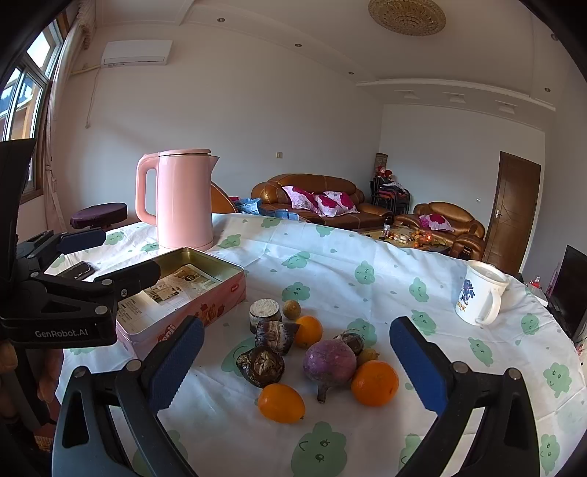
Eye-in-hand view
### Which is farther away in this picture, point column 212, row 194 or point column 154, row 393?
Point column 212, row 194

### Which is farther away in this picture, point column 461, row 131 or point column 200, row 220?
Point column 461, row 131

### Which is farther away in this picture, point column 167, row 283 or point column 340, row 379?
Point column 167, row 283

### i need the depth for point column 222, row 121
Roughly 2275 millimetres

